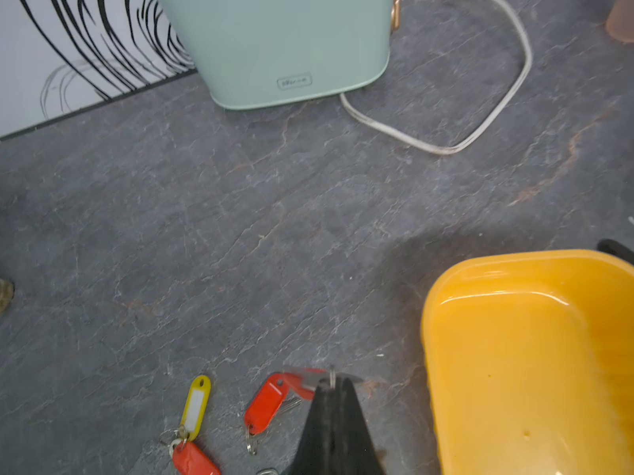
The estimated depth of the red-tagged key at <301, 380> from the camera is twenty-four centimetres.
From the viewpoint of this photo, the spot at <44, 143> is thirty-nine centimetres away.
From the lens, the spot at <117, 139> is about thirty-eight centimetres away.
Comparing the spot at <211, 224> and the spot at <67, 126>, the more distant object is the spot at <67, 126>.
